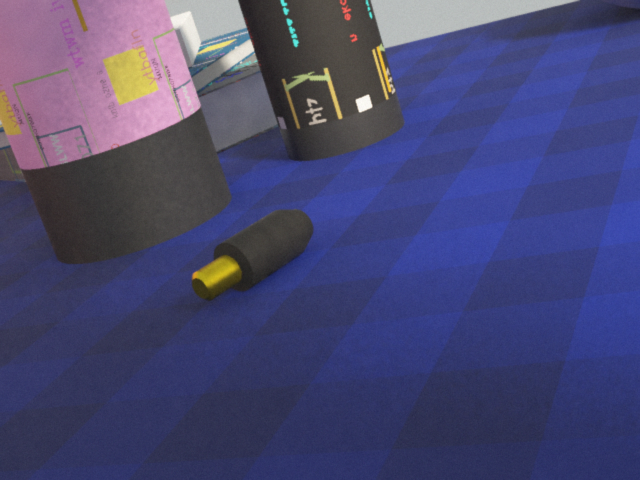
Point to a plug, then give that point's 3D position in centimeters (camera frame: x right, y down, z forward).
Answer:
(254, 253), at (-1.9, 0.4, 29.5)

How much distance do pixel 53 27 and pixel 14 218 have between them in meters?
0.18

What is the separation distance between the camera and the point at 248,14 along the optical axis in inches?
16.71

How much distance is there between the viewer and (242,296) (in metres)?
0.30

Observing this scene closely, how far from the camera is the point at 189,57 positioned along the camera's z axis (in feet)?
1.76

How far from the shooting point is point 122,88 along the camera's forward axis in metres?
0.37

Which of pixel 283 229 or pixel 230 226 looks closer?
pixel 283 229

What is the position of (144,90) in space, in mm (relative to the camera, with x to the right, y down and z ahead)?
(-65, -55, 371)

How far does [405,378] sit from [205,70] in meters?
0.34

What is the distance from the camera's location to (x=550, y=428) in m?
0.18

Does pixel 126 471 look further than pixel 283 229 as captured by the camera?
No

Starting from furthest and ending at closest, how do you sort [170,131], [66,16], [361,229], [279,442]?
[170,131]
[66,16]
[361,229]
[279,442]

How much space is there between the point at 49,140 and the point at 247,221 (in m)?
0.08

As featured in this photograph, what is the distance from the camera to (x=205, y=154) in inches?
15.56

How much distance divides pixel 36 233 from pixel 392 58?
26.9 centimetres

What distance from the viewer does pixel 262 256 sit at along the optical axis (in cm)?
29.7

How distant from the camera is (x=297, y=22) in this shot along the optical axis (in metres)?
0.41

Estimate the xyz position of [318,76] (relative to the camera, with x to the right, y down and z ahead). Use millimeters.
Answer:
(-1, -68, 419)
